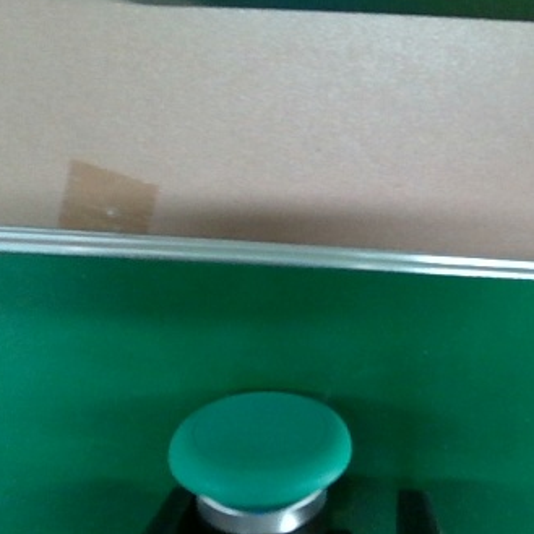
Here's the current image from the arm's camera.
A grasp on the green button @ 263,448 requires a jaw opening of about 38 millimeters.
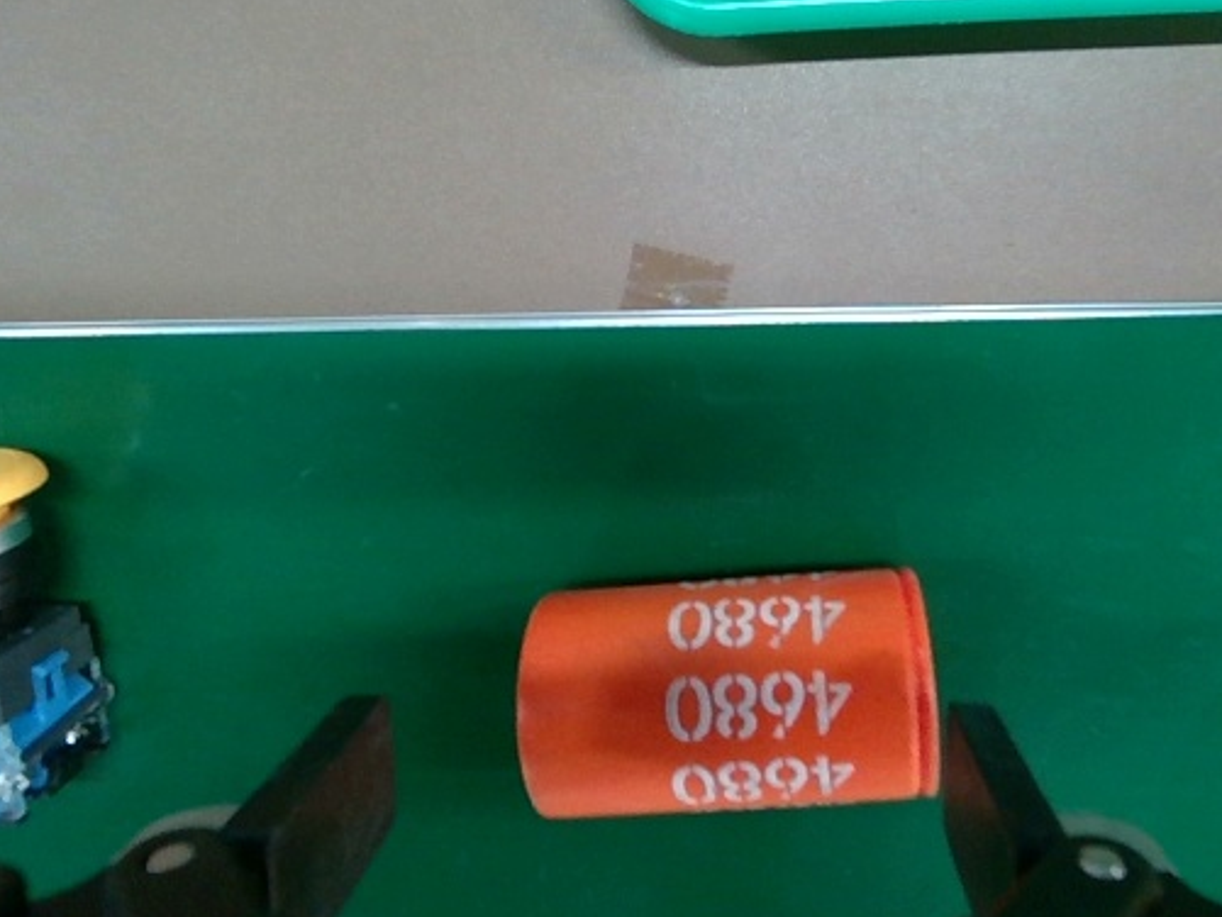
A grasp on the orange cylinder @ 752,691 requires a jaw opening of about 45 millimeters.
